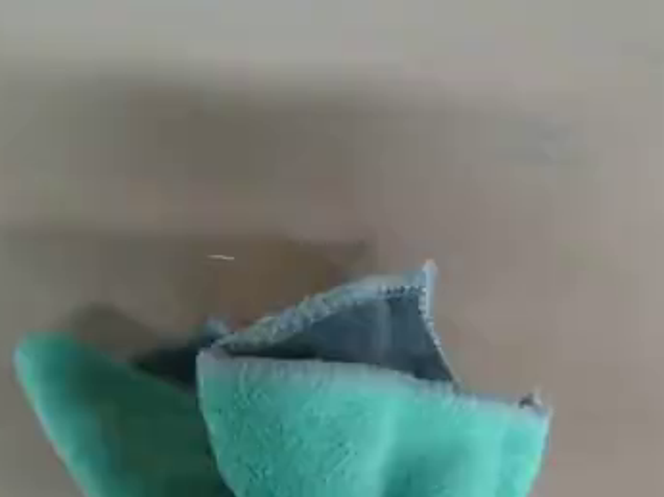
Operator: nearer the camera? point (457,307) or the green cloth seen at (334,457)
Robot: the green cloth seen at (334,457)
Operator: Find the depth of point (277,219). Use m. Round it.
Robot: 0.29m
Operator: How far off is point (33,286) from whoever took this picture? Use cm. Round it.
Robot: 29cm
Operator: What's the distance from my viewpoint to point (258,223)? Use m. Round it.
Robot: 0.29m
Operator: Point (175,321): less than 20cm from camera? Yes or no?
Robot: no
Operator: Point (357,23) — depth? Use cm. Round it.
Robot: 27cm
